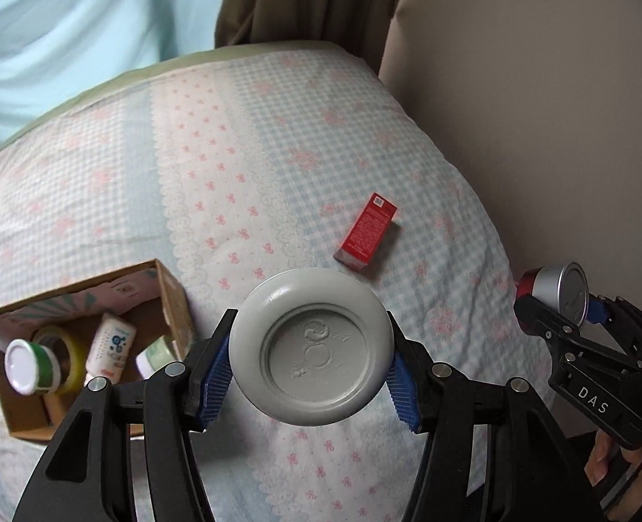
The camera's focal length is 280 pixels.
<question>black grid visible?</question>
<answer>No.</answer>
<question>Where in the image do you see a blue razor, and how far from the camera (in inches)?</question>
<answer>No blue razor in view.</answer>
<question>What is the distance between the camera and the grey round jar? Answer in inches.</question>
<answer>3.2 inches.</answer>
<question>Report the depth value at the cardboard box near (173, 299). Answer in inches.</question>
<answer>10.1 inches.</answer>
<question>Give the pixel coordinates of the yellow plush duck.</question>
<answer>No yellow plush duck in view.</answer>
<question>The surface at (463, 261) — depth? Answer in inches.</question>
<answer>16.2 inches.</answer>
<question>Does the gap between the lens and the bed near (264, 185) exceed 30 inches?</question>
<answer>No.</answer>
